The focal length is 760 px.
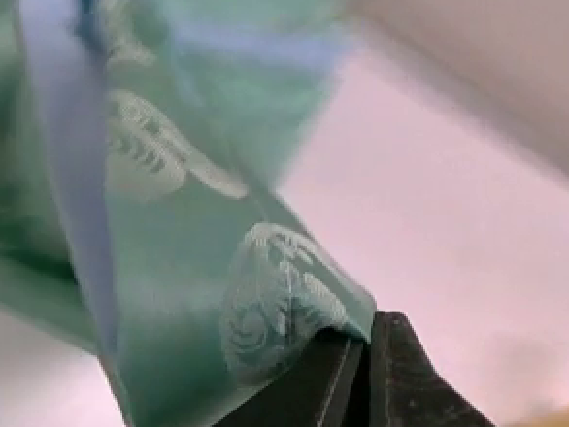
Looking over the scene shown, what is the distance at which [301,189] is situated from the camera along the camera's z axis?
0.538 metres

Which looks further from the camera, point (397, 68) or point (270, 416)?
point (397, 68)

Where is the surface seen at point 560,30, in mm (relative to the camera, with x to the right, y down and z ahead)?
(215, -144, 574)

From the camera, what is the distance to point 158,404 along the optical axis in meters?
0.150

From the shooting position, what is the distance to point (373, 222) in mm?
567

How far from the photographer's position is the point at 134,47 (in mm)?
199

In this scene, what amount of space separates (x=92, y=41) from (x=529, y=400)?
527 millimetres

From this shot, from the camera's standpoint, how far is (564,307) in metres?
0.667

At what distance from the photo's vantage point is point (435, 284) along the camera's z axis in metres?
0.587

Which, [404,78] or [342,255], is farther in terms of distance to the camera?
[404,78]

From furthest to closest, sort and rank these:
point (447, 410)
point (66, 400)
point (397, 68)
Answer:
point (397, 68) > point (66, 400) > point (447, 410)

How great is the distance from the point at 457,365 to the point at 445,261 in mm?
84

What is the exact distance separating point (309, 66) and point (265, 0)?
0.056m

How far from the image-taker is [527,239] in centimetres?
66.1

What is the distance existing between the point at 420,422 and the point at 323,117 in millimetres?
488

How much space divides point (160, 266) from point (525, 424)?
0.531m

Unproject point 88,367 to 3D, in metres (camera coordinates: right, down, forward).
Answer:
(-0.105, 0.084, 0.428)

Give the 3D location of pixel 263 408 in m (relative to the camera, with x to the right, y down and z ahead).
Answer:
(-0.003, 0.024, 0.095)

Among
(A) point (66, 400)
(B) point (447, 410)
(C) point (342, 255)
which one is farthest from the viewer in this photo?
(C) point (342, 255)

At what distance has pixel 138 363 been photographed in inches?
5.86

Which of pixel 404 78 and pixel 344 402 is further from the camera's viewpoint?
pixel 404 78

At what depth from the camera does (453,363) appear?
57.8cm

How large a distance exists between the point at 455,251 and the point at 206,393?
0.486m
